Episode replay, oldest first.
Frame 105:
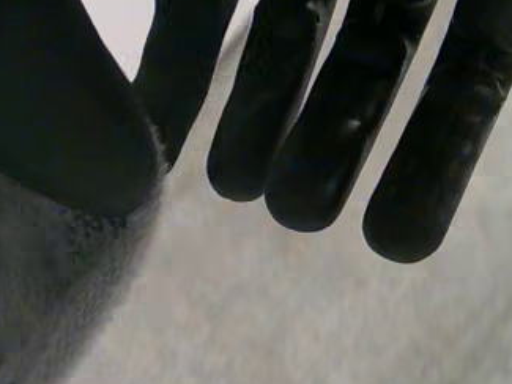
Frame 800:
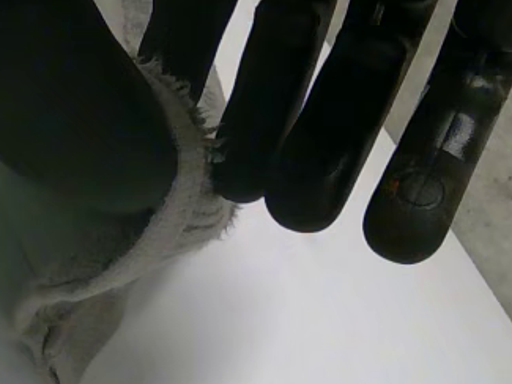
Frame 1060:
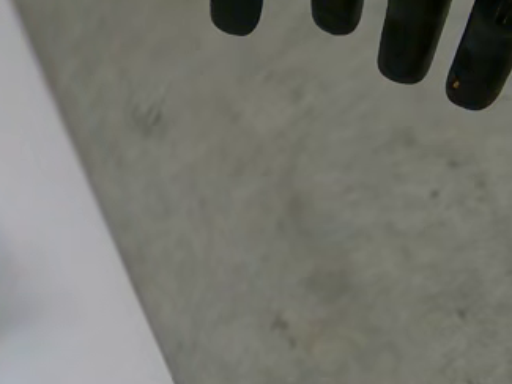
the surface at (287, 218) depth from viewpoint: 52 centimeters.
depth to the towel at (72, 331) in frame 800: 17 centimeters.
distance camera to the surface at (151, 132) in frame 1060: 53 centimeters.
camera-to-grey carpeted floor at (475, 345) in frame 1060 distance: 51 centimeters.
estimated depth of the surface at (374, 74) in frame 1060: 51 centimeters.
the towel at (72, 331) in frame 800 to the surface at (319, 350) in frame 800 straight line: 14 centimeters.
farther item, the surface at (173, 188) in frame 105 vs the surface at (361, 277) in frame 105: The surface at (173, 188) in frame 105.
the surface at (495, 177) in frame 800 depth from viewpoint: 64 centimeters.
